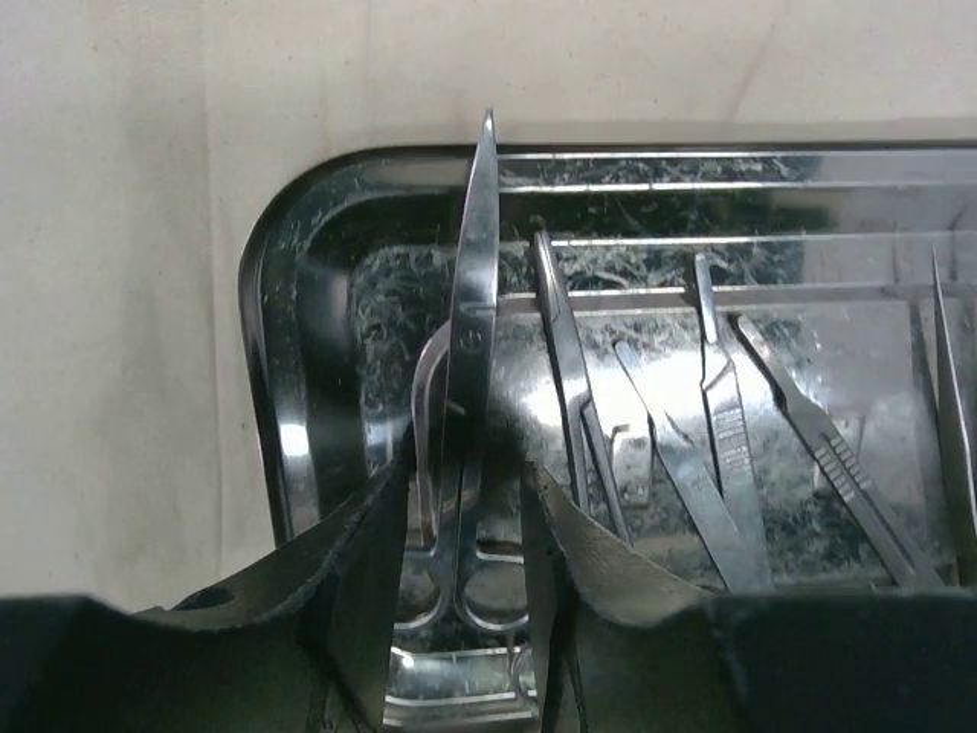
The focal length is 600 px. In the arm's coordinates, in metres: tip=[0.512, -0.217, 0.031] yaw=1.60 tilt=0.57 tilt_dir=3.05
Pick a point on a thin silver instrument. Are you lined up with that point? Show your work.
Thin silver instrument: pixel (721, 385)
Going straight down, the gripper lands at: (464, 460)
Offset right in the picture ≈ 0.068 m
Offset up in the picture ≈ 0.018 m
Picture right, in the arm's axes = (cos(yaw), sin(yaw)) = (cos(1.60), sin(1.60)) = (-0.029, 1.000)
Picture up, in the arm's axes = (-sin(yaw), cos(yaw)) = (-1.000, -0.029)
Move = offset right × picture right + offset up × picture up = 0.068 × (-0.029, 1.000) + 0.018 × (-1.000, -0.029) = (-0.020, 0.067) m
New position = tip + move = (0.512, -0.217) + (-0.020, 0.067) = (0.492, -0.150) m
Length of the move = √((-0.020)² + 0.067²) = 0.070 m
Lined up (within 0.02 m)? 0.070 ≥ 0.02, so no
